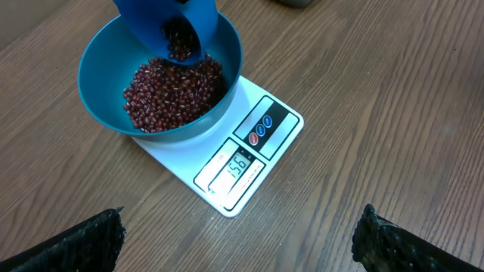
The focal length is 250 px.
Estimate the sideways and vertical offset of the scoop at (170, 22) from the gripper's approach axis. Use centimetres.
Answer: 7.2 cm to the left, 6.8 cm up
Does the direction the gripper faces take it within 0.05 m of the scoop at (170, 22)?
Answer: no
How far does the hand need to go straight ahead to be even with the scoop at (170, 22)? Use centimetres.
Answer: approx. 19.8 cm
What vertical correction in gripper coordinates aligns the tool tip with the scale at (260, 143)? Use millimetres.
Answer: 64 mm down
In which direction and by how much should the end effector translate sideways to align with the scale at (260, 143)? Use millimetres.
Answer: 21 mm to the right
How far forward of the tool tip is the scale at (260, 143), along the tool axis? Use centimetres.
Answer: approx. 18.7 cm
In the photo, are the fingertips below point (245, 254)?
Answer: no
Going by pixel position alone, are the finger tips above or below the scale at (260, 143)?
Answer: below
